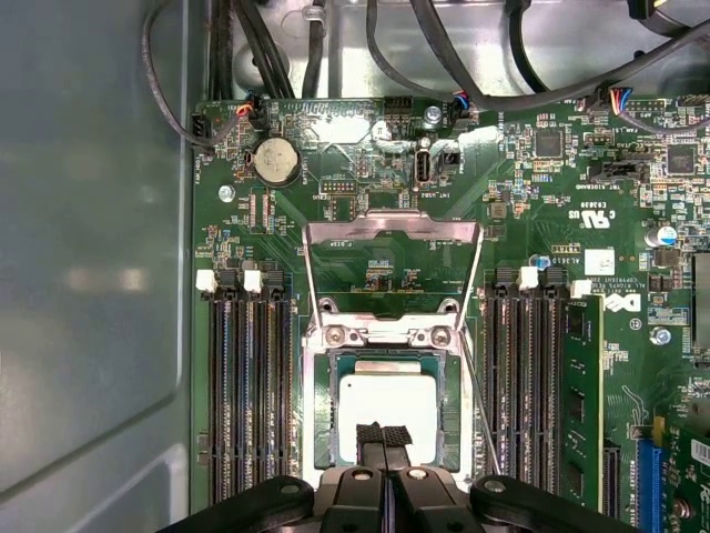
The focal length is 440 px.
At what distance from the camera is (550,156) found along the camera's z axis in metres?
0.20

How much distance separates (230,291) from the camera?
19.1 centimetres

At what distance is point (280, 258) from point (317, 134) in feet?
0.19

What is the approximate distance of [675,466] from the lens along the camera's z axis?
0.17 m

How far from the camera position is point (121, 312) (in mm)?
152

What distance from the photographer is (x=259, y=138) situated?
203mm

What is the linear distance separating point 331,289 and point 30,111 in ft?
0.41

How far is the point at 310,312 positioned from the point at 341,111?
0.305ft

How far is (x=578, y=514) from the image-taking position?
92 mm

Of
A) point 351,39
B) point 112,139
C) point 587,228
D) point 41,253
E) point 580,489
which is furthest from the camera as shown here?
point 351,39

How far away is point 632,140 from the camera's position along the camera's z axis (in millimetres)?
195

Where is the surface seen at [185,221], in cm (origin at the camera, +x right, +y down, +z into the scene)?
(-7.7, -2.3, 20.0)

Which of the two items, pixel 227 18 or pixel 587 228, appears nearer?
pixel 587 228

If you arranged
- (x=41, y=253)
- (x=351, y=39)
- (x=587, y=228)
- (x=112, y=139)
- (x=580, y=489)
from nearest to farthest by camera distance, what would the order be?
1. (x=41, y=253)
2. (x=112, y=139)
3. (x=580, y=489)
4. (x=587, y=228)
5. (x=351, y=39)

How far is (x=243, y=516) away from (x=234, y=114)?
15.2cm

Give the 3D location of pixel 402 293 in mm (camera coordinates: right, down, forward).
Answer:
(21, 10, 198)

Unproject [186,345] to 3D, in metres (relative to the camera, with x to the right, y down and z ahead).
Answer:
(-0.077, 0.033, 0.199)

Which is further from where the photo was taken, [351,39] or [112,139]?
[351,39]

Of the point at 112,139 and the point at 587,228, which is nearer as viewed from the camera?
the point at 112,139

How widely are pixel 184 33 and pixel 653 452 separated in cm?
27.4

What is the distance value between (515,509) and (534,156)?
152mm

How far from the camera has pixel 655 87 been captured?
0.21 meters

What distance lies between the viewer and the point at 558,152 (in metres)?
0.20
